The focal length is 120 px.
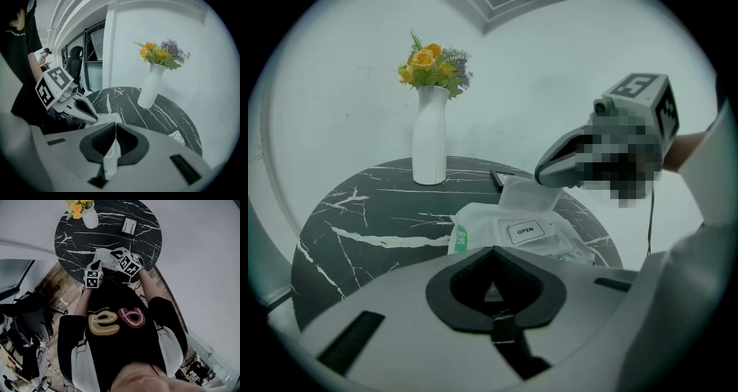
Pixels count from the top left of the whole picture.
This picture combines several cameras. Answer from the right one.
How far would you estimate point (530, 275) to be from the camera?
62 mm

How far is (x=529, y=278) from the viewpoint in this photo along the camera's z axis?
0.062 meters

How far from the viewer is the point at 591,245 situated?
0.187 meters

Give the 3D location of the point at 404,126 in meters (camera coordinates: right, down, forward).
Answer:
(-0.376, -0.286, 0.382)

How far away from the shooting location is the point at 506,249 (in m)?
0.097

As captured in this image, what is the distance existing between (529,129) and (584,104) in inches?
12.12

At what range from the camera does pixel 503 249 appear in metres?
0.097

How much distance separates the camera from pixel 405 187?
247mm

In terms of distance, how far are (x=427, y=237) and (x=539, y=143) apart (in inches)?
24.05

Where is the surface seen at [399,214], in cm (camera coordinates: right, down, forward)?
(-16.1, 3.8, 16.8)

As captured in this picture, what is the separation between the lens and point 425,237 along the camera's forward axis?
0.485ft

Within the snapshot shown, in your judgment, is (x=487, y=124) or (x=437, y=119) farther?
(x=487, y=124)

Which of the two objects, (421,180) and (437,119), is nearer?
(437,119)

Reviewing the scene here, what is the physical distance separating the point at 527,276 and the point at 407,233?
16.8cm

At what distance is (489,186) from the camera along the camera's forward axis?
1.145 feet

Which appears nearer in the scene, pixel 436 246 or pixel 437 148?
pixel 436 246

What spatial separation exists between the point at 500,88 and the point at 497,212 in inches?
28.50
